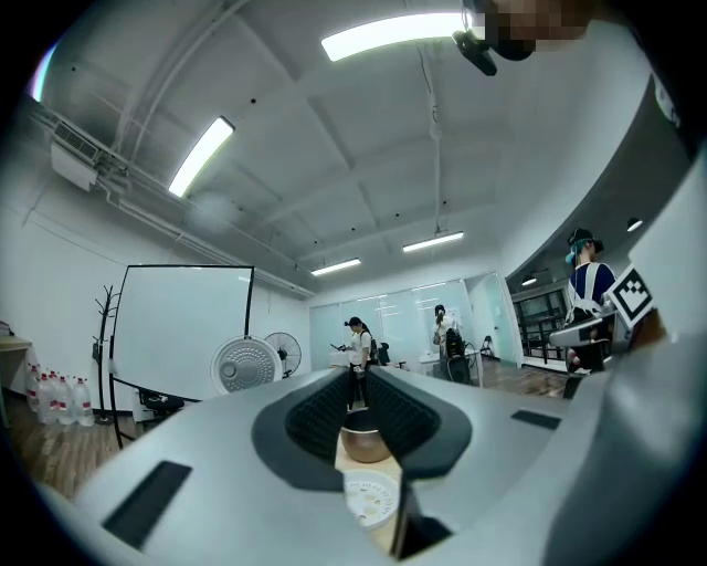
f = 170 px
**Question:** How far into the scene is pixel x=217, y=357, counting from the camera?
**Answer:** 0.47 m

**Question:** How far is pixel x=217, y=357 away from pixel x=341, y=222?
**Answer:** 3.61 m

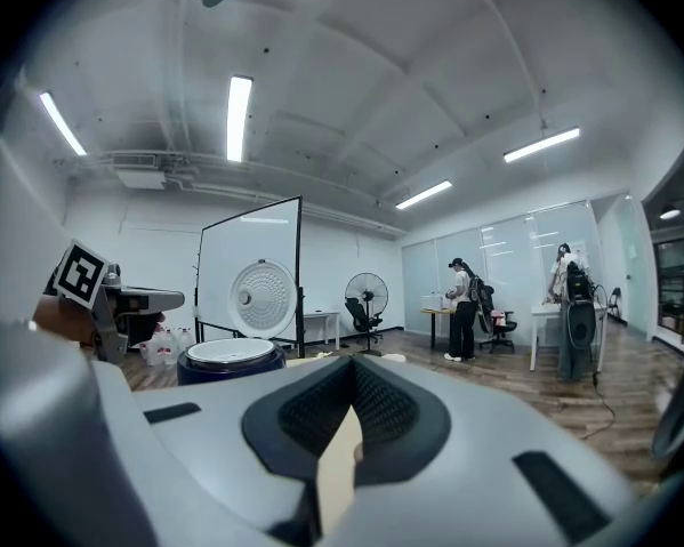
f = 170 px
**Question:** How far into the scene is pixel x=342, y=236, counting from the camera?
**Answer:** 4.07 m

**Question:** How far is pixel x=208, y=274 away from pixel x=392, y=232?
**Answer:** 4.28 m

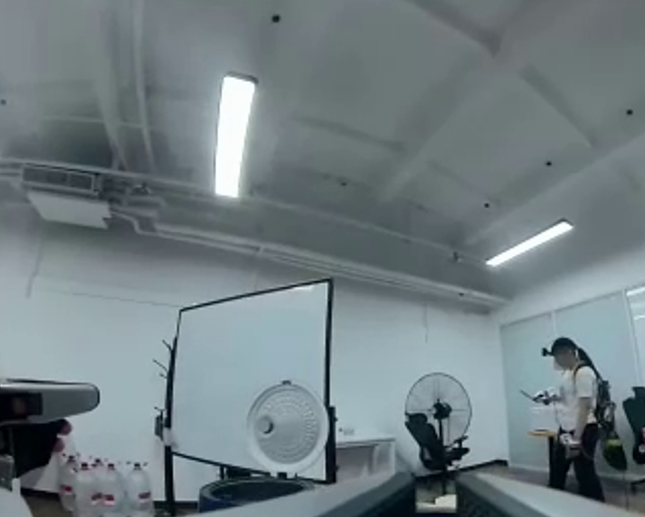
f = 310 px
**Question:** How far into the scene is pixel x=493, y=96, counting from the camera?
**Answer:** 2.50 m

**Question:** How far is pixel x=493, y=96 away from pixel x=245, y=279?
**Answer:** 3.31 m

